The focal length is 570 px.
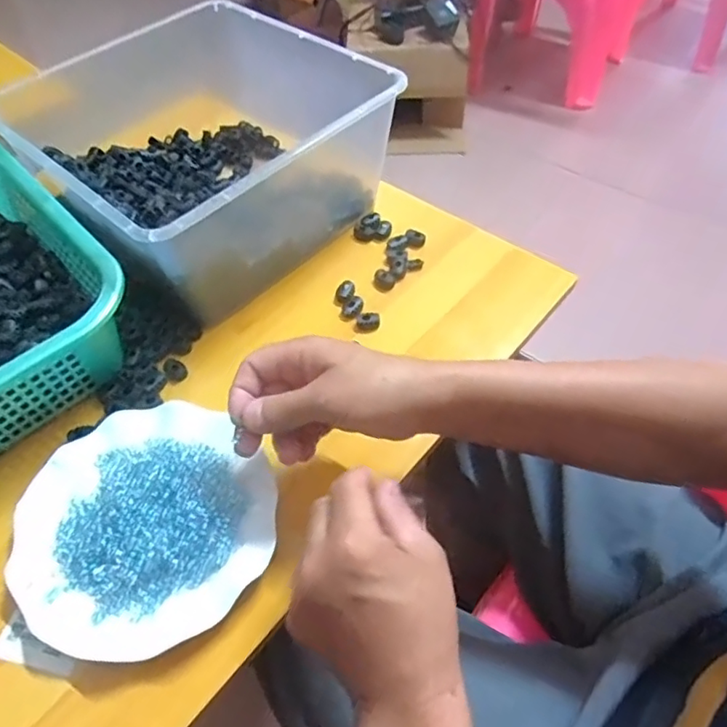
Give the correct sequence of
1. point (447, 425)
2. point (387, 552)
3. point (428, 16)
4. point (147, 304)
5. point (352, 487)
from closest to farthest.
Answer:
point (387, 552)
point (352, 487)
point (447, 425)
point (147, 304)
point (428, 16)

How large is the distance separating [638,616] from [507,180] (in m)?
1.315

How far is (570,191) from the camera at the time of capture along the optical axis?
1.483 metres

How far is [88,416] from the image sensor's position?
0.490 m

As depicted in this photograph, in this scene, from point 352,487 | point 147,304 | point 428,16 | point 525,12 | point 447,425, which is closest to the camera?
point 352,487

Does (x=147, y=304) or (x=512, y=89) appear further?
(x=512, y=89)

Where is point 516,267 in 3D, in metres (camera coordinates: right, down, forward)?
(0.152, -0.095, 0.564)

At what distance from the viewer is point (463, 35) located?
1377mm

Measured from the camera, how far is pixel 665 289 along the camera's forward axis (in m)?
1.468

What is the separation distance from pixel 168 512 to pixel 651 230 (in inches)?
54.57

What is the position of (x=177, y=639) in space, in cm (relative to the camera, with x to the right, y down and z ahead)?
(-12.0, 17.7, 36.9)

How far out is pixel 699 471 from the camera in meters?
0.358

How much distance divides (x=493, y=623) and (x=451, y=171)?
1.295 metres

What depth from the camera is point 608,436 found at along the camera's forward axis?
1.189 ft

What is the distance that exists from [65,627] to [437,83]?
1461 millimetres

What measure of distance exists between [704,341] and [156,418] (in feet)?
4.846

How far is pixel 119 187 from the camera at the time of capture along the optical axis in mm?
574

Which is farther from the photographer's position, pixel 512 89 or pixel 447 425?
pixel 512 89

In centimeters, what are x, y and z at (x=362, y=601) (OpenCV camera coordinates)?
(0.0, 11.8, 28.4)

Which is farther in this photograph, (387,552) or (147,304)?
(147,304)

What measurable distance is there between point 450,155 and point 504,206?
209 millimetres

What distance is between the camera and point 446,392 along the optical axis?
0.358 metres

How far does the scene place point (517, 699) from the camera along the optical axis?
0.428 m
